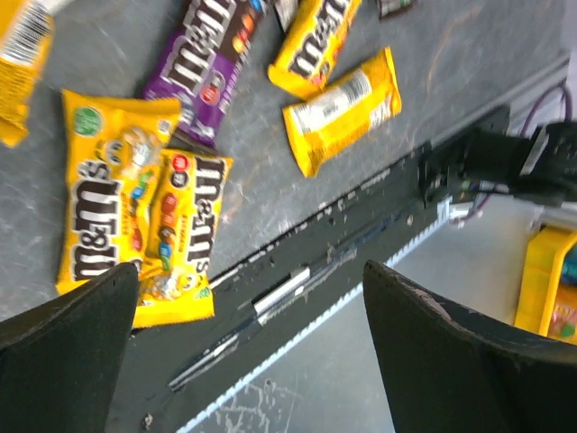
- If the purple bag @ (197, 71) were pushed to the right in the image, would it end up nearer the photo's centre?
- yes
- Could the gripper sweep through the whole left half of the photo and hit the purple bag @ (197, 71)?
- yes
